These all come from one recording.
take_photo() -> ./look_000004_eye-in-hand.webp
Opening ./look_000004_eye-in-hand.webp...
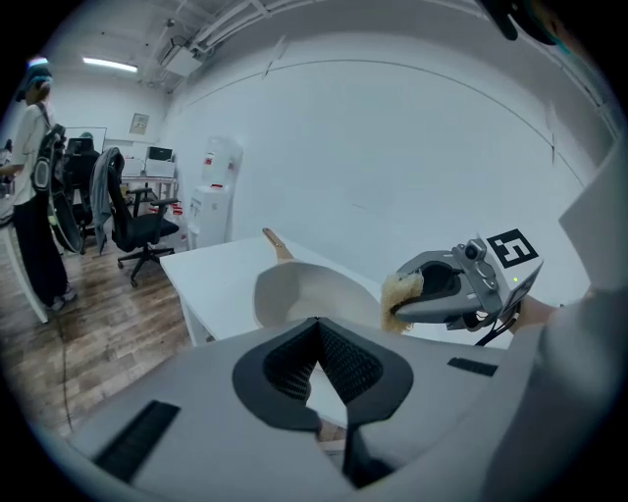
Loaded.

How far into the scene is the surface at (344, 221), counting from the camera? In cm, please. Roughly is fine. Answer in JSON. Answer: {"estimate_cm": 93}
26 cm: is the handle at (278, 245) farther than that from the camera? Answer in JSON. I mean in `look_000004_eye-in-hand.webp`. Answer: {"estimate": true}
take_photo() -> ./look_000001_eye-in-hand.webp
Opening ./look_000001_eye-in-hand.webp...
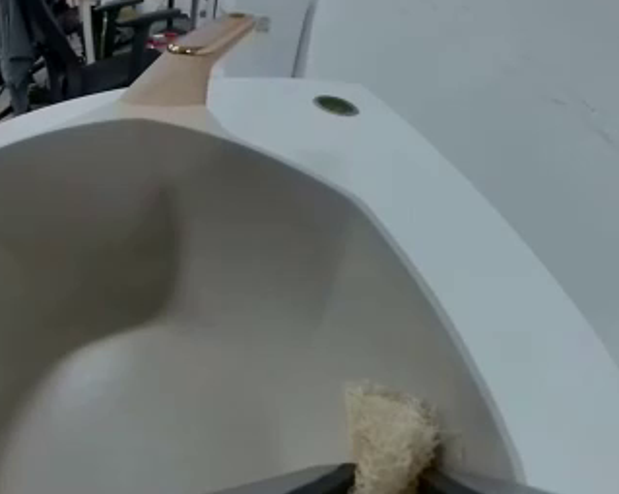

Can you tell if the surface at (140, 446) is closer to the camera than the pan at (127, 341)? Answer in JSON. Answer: {"estimate": true}
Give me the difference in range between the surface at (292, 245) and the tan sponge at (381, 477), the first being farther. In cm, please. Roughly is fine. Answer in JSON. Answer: {"estimate_cm": 7}
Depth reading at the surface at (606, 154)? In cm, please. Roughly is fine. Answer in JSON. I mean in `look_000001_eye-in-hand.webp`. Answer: {"estimate_cm": 34}
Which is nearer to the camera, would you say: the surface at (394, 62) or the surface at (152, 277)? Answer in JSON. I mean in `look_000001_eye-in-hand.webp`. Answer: {"estimate": "surface at (152, 277)"}
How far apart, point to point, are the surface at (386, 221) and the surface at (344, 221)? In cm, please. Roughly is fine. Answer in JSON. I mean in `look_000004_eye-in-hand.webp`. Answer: {"estimate_cm": 26}
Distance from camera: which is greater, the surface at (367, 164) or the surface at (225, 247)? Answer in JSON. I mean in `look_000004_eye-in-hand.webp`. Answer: {"estimate": "surface at (367, 164)"}
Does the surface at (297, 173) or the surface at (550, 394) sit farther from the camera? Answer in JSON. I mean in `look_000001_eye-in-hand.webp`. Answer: {"estimate": "surface at (550, 394)"}
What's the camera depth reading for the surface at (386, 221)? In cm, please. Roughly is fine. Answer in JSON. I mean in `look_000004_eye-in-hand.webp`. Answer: {"estimate_cm": 83}
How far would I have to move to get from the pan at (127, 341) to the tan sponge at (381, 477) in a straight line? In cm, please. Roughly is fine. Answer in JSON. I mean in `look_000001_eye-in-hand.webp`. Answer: {"estimate_cm": 16}
